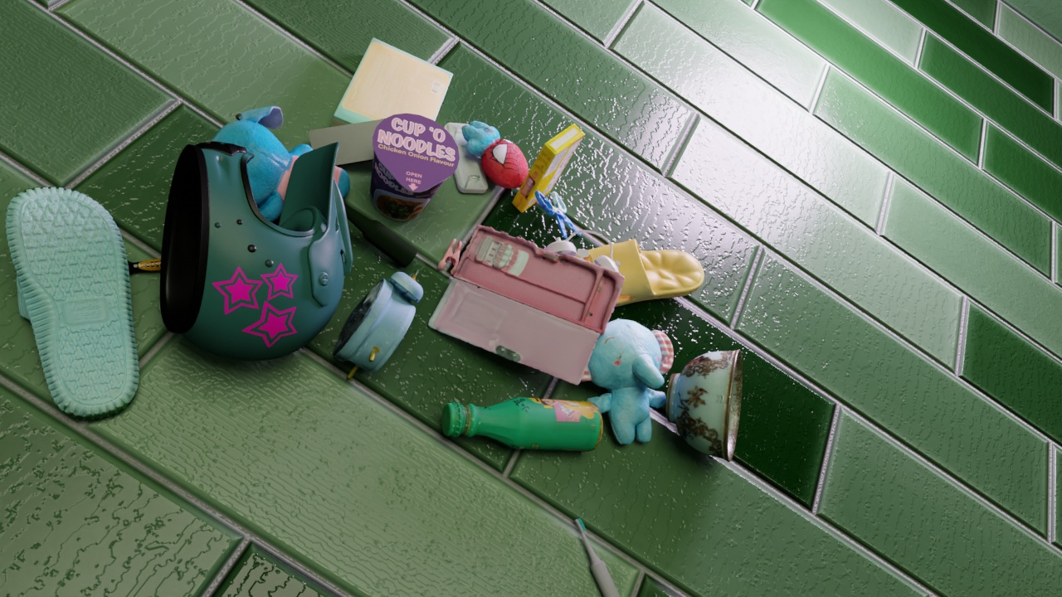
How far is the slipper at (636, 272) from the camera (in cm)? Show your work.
Edges: (578, 251), (703, 281)
Real span across the view ≈ 20.3 cm
Span in pixels = sqrt((703 - 578)^2 + (281 - 251)^2) = 129 px
Focal length ≈ 760 px
Distance from the camera = focal length * real span / span in pixels = 760 * 20.3 / 129 = 119.6 cm
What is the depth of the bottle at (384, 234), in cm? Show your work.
Edges: (346, 205), (412, 261)
Real span across the view ≈ 12.2 cm
Span in pixels = sqrt((412 - 346)^2 + (261 - 205)^2) = 87 px
Distance from the camera = focal length * real span / span in pixels = 760 * 12.2 / 87 = 106.6 cm
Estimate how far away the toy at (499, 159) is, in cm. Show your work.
Edges: (470, 121), (520, 186)
Real span across the view ≈ 13.0 cm
Span in pixels = sqrt((520 - 470)^2 + (186 - 121)^2) = 82 px
Distance from the camera = focal length * real span / span in pixels = 760 * 13.0 / 82 = 120.5 cm
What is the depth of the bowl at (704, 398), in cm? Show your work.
Edges: (726, 350), (726, 461)
Real span across the view ≈ 16.0 cm
Span in pixels = 461 - 350 = 111 px
Distance from the camera = focal length * real span / span in pixels = 760 * 16.0 / 111 = 109.5 cm
